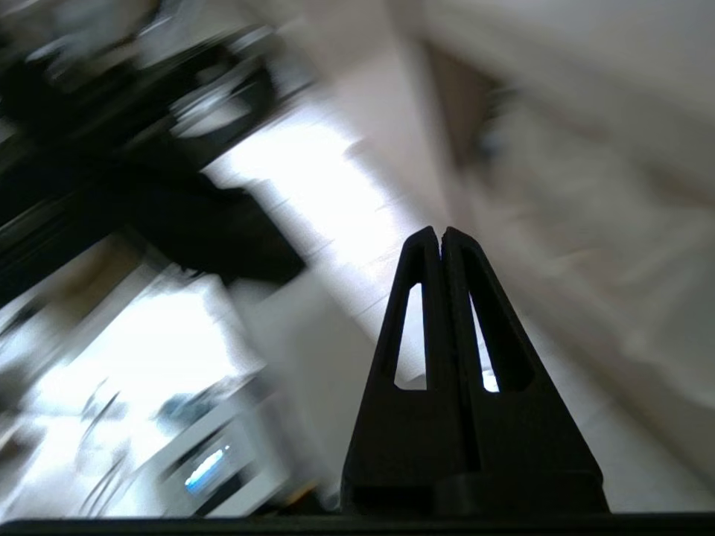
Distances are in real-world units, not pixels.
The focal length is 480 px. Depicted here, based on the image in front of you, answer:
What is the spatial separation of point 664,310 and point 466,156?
555 millimetres

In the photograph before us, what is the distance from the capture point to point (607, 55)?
53.1 centimetres

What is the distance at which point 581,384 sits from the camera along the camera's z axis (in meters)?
1.191

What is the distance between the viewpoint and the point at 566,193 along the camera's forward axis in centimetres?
94.3

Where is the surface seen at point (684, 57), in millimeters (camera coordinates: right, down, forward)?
(353, -227, 485)

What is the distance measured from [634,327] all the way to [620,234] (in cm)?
17.2

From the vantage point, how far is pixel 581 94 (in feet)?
1.974

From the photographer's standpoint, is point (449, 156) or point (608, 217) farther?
point (449, 156)

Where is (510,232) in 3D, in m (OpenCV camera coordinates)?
(0.373, -0.087, 1.140)

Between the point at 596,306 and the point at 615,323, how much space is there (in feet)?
0.155

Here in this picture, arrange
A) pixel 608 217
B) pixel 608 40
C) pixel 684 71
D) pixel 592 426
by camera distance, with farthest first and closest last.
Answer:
pixel 592 426
pixel 608 217
pixel 608 40
pixel 684 71

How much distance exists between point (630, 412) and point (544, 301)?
334 millimetres

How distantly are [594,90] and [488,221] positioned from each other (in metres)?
0.670

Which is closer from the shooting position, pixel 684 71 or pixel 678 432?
pixel 684 71

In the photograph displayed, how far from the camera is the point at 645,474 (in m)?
1.032

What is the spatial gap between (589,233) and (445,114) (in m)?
0.395

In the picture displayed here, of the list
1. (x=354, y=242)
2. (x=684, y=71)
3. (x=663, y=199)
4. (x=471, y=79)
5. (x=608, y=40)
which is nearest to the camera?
(x=684, y=71)

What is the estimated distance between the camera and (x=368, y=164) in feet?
6.593

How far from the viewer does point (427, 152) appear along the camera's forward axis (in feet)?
4.364

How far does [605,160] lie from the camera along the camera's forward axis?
33.17 inches

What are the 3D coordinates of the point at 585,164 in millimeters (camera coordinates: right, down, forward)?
(439, -201, 889)

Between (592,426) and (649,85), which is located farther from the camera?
(592,426)

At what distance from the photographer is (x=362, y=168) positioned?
2005 millimetres
